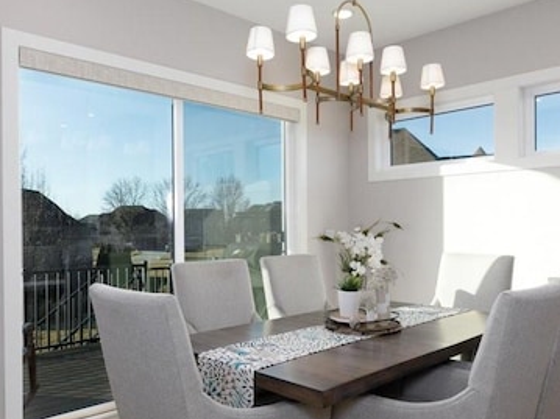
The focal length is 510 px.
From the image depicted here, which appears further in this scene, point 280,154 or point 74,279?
point 280,154

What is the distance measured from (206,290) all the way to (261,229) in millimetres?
1522

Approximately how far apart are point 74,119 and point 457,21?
294cm

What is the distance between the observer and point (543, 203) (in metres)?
3.60

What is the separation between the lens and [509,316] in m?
1.51

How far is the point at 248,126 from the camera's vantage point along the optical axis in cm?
422

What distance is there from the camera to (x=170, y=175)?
3.63 meters

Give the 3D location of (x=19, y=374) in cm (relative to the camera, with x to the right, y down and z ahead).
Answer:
(-144, 92, 280)

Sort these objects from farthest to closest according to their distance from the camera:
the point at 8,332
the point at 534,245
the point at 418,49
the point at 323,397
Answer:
the point at 418,49
the point at 534,245
the point at 8,332
the point at 323,397

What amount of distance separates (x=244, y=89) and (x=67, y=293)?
196cm

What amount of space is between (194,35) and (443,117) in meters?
2.14

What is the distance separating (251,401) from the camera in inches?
70.1

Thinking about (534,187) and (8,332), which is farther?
(534,187)

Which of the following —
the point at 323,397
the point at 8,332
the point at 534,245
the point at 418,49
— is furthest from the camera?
the point at 418,49

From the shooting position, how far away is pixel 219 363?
6.26 ft

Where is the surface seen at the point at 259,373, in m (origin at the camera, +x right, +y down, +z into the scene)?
(-0.07, 0.57, 1.75)

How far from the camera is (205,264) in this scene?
285 centimetres

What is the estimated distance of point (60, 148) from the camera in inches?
123

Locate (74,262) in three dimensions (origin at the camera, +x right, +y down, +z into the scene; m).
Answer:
(-1.27, 0.33, 3.16)

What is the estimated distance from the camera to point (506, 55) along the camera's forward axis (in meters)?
3.82

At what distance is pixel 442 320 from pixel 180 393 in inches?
63.3

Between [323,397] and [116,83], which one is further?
[116,83]

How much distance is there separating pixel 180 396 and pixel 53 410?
6.75 ft
